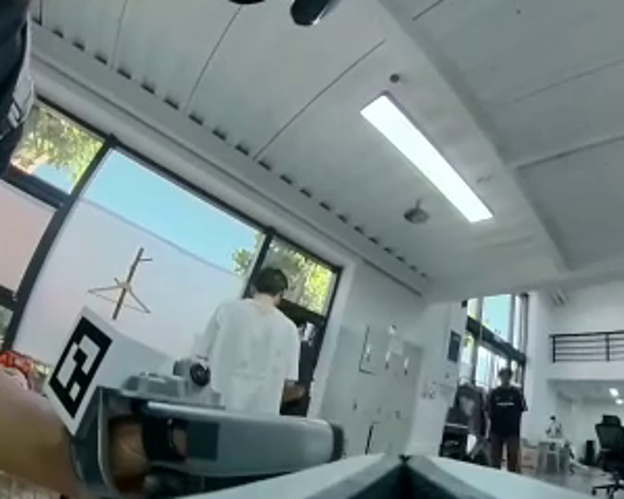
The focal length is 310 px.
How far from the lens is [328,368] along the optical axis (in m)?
3.09

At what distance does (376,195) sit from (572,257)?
217.2 cm

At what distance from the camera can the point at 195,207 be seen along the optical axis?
10.582ft

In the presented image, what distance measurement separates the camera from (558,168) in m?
1.86

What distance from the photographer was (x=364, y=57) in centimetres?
184.7

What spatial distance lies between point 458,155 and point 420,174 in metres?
0.39

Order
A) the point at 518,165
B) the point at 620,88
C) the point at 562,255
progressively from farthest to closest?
1. the point at 562,255
2. the point at 518,165
3. the point at 620,88

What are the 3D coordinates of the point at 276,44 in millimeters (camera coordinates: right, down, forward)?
(-287, -1329, 1985)

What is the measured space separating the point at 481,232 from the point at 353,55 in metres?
2.07

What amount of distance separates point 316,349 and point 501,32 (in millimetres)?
3270

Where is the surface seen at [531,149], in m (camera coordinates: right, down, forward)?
(1.488, -0.775, 1.848)

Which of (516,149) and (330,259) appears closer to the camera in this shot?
(516,149)

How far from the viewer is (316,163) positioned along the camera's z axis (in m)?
2.91

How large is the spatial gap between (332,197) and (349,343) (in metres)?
1.49

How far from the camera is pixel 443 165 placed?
1906 mm

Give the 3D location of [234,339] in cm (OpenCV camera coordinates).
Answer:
(-39.4, 43.3, 156.3)

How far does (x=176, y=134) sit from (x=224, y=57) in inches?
35.09

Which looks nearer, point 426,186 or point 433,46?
point 433,46

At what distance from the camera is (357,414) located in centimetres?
263.0

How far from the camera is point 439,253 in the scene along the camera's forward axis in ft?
11.47

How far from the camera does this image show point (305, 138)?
2.66 metres

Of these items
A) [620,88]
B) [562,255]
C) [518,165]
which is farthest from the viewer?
[562,255]
